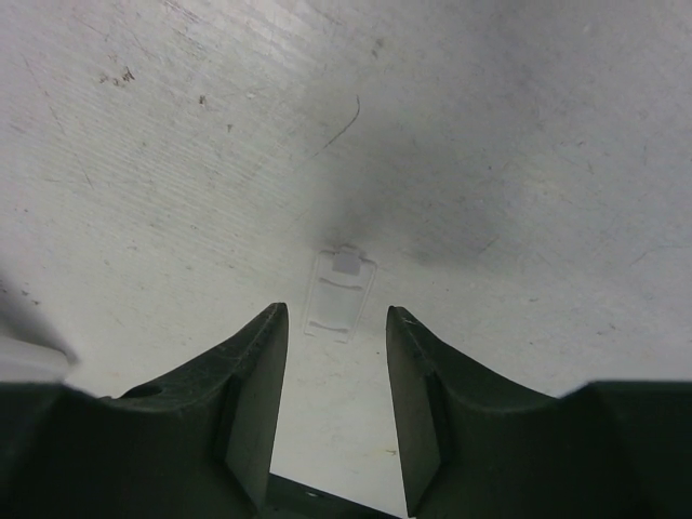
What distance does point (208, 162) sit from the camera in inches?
5.80

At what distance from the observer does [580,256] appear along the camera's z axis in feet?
0.505

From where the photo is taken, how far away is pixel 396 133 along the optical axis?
0.131 meters

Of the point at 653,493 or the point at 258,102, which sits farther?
the point at 258,102

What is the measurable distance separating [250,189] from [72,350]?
18.0 cm

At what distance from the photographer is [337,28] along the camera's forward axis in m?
0.113

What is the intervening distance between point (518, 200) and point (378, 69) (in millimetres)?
63

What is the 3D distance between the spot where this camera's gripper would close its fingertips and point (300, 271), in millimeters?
35

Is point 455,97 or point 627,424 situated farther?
point 455,97

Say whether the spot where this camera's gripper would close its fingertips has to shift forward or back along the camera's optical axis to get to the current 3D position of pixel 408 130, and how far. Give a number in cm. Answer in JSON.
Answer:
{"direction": "back", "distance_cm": 1.9}

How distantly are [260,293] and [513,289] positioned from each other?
10.8 cm

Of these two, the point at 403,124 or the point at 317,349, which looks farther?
the point at 317,349

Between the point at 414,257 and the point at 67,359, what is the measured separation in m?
0.225

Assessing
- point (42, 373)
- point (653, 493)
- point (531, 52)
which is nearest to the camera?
point (653, 493)

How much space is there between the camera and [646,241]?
14.6 cm

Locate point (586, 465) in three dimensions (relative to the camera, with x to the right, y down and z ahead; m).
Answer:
(0.019, 0.017, 0.033)

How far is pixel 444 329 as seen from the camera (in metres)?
0.192

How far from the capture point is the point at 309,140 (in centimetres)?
13.7

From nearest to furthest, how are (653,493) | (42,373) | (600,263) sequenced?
(653,493), (600,263), (42,373)

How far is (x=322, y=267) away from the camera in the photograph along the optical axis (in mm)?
175

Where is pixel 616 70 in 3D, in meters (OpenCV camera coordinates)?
(0.072, -0.049, 0.111)

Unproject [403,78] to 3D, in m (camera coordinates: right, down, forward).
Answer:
(0.017, -0.051, 0.120)

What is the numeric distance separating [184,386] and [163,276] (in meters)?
0.130

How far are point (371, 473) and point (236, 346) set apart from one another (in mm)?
265

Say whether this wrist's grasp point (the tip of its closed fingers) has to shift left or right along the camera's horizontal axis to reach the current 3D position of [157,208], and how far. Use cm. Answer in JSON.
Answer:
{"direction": "left", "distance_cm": 7.0}

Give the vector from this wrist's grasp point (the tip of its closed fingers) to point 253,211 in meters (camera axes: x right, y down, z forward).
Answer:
(-0.031, -0.036, 0.010)

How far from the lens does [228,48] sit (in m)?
0.120
